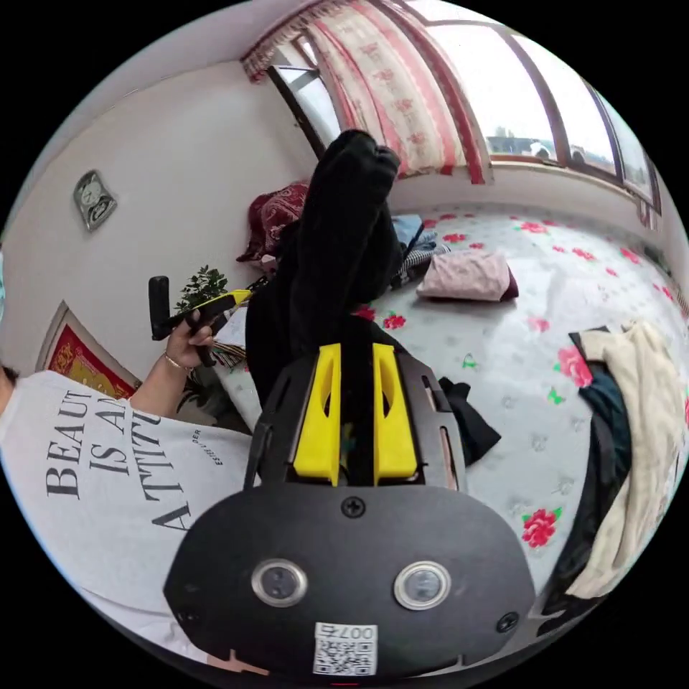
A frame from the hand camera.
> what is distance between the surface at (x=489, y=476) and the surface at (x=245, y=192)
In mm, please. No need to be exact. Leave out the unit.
2291
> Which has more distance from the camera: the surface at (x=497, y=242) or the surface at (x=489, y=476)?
surface at (x=497, y=242)
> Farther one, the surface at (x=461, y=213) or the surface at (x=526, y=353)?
surface at (x=461, y=213)
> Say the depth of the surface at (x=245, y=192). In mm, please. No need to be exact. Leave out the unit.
1330
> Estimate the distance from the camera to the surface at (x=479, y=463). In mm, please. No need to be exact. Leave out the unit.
331
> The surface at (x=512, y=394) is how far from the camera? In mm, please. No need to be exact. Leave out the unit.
389
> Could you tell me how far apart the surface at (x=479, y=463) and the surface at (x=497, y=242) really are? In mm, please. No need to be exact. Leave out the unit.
1151
